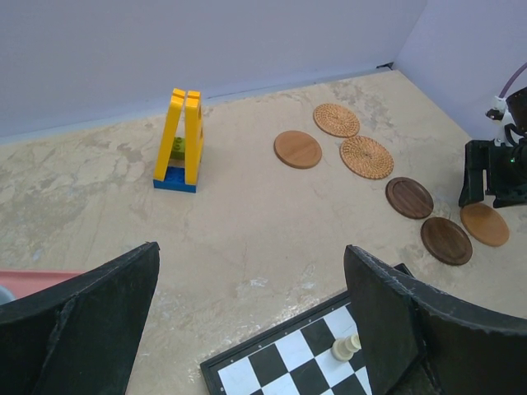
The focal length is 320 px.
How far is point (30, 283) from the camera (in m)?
0.379
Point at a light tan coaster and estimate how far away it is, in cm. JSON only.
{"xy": [482, 221], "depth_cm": 58.3}
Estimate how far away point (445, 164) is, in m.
0.658
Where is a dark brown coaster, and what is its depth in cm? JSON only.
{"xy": [410, 199], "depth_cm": 57.4}
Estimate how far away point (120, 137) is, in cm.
53.6
